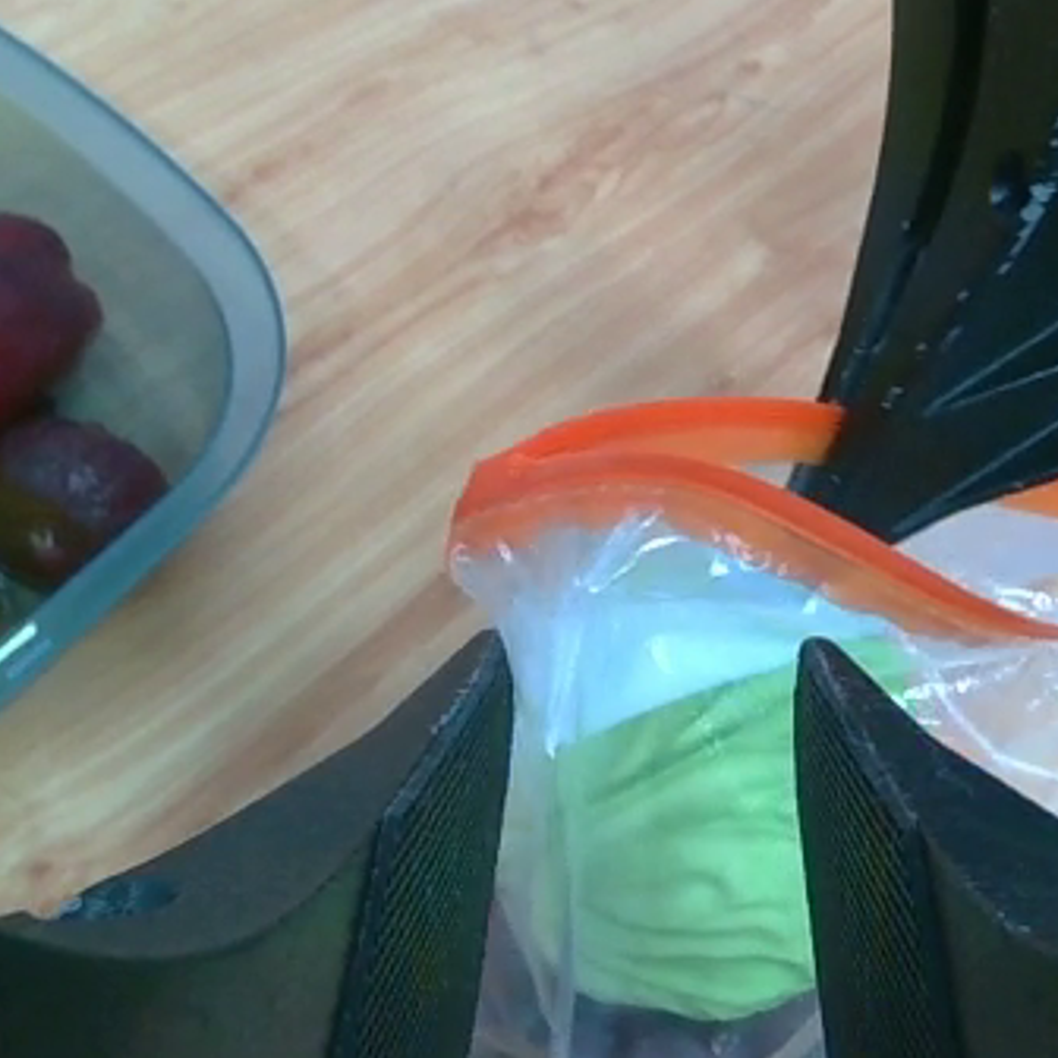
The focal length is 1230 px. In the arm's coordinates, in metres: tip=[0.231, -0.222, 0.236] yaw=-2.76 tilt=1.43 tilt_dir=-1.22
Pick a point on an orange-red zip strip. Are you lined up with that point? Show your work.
Orange-red zip strip: at (672, 445)
Going straight down, the gripper lands at: (620, 742)
Gap right in the image ≈ 0.006 m
Gap up in the image ≈ 0.045 m
Image right, in the arm's axes = (cos(yaw), sin(yaw)) = (cos(-2.76), sin(-2.76)) = (-0.928, -0.372)
Image up, in the arm's axes = (-sin(yaw), cos(yaw)) = (0.372, -0.928)
Move = gap right * image right + gap up * image up = 0.006 * (-0.928, -0.372) + 0.045 * (0.372, -0.928) = (0.011, -0.044) m
Goal = tip + move = (0.231, -0.222) + (0.011, -0.044) = (0.242, -0.266) m
Distance to move = sqrt(0.011^2 + (-0.044)^2) = 0.045 m
Lined up (within 0.02 m)? 0.045 >= 0.02, so no
